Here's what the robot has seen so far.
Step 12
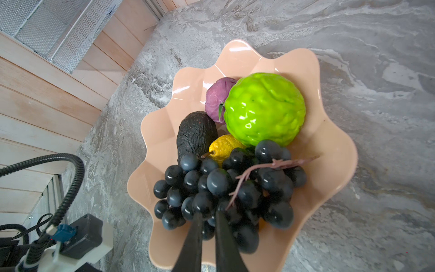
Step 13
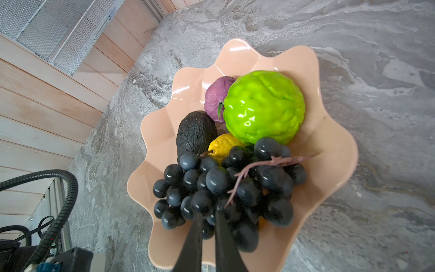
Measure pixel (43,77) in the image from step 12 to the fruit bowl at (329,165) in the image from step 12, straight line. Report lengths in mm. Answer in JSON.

{"estimate_mm": 744}

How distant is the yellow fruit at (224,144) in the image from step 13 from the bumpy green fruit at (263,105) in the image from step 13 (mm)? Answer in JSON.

{"estimate_mm": 58}

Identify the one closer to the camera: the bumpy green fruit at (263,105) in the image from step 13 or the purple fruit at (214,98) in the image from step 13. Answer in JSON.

{"estimate": "bumpy green fruit"}

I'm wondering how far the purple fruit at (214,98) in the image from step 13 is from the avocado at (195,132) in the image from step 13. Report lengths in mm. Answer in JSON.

{"estimate_mm": 46}

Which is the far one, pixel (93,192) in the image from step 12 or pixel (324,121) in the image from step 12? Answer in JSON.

{"estimate": "pixel (93,192) in the image from step 12"}

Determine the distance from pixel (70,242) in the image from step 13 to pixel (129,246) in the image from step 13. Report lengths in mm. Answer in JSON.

{"estimate_mm": 221}

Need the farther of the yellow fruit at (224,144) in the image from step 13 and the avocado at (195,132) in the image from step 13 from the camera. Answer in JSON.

{"estimate": "avocado"}

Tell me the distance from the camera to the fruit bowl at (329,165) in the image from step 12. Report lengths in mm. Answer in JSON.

{"estimate_mm": 108}

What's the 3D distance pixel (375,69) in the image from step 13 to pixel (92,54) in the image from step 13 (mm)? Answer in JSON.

{"estimate_mm": 742}

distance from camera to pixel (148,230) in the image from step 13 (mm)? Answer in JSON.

{"estimate_mm": 246}

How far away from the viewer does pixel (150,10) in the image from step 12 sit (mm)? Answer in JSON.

{"estimate_mm": 635}

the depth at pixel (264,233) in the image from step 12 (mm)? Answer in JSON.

{"estimate_mm": 126}

